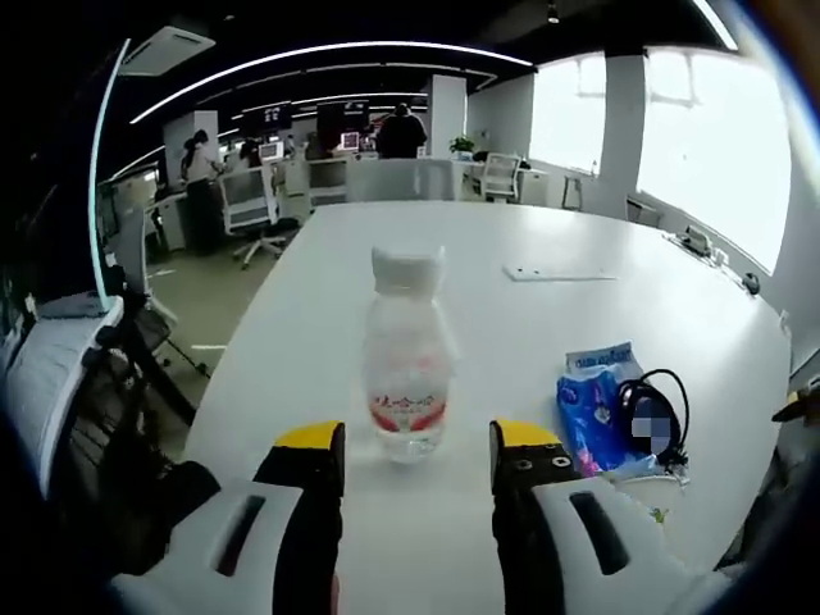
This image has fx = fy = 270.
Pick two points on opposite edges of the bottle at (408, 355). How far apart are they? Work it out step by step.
Physical size ≈ 4.5 cm
Edges: (364, 355), (452, 355)
Size in the image = 452 − 364 = 88 px
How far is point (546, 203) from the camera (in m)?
3.212
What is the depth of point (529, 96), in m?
3.352
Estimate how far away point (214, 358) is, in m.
1.250
